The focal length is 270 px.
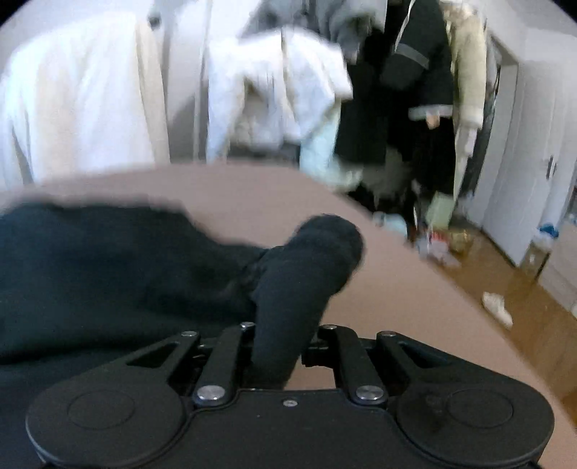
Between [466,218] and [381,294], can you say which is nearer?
[381,294]

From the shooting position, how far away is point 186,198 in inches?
15.95

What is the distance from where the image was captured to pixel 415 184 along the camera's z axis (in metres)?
1.517

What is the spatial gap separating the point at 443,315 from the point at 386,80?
0.940m

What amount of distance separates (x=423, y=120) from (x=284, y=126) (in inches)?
25.56

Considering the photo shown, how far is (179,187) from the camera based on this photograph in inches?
17.33

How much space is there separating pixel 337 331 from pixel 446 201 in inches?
81.90

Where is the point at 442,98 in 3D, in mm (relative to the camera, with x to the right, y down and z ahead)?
(612, -612, 803)

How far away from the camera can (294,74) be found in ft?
2.624

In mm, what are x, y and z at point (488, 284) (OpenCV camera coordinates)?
(1412, 203, 1502)

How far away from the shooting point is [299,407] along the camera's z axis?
5.4 cm

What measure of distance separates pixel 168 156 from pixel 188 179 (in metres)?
0.441

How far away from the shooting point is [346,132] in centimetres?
90.1

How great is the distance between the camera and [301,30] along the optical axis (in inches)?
31.22

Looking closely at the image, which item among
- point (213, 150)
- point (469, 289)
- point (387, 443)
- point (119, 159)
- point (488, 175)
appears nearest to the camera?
point (387, 443)

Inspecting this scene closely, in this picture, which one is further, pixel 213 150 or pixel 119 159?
pixel 213 150

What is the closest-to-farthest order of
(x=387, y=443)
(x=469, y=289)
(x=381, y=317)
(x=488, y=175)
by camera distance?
(x=387, y=443)
(x=381, y=317)
(x=469, y=289)
(x=488, y=175)

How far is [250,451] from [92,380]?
0.047m

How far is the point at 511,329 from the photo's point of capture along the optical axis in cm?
113.7

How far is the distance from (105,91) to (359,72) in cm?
89.9

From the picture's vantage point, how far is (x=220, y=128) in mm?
864

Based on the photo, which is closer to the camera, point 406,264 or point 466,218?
point 406,264

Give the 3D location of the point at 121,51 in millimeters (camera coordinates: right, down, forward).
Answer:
(-552, -682, 591)
